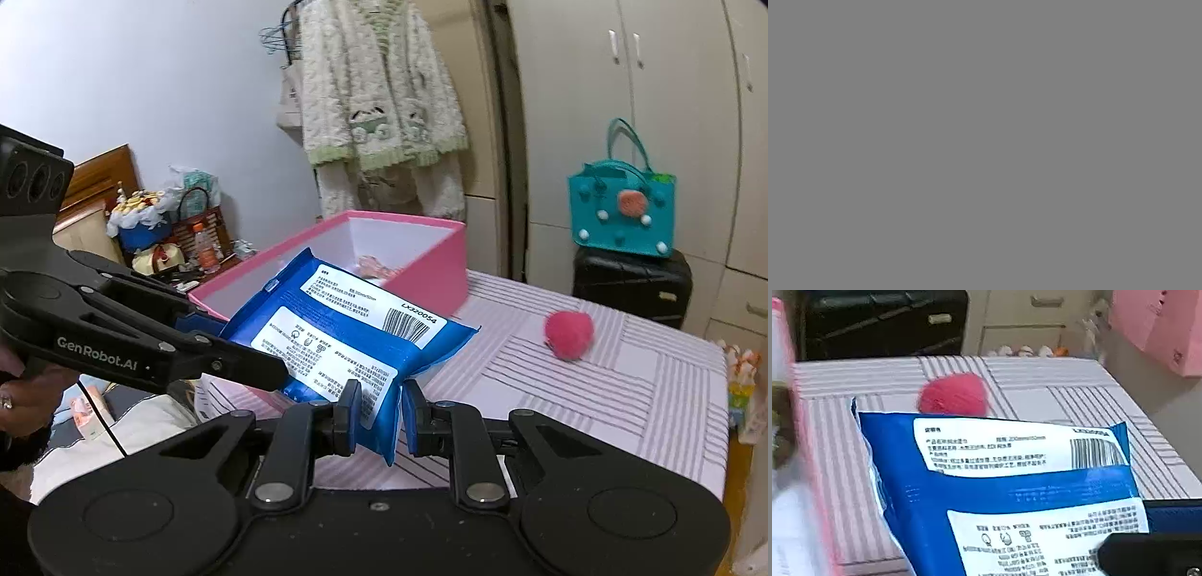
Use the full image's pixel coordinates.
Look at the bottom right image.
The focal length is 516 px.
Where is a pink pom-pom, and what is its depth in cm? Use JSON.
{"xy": [953, 395], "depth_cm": 44.8}
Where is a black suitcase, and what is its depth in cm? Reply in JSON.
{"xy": [884, 316], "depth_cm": 97.8}
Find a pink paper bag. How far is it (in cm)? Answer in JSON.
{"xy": [1170, 302], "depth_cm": 101.9}
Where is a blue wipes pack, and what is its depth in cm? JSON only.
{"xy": [1008, 509], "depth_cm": 17.7}
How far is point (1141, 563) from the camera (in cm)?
17.2
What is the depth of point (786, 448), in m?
0.330
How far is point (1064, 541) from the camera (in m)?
0.180
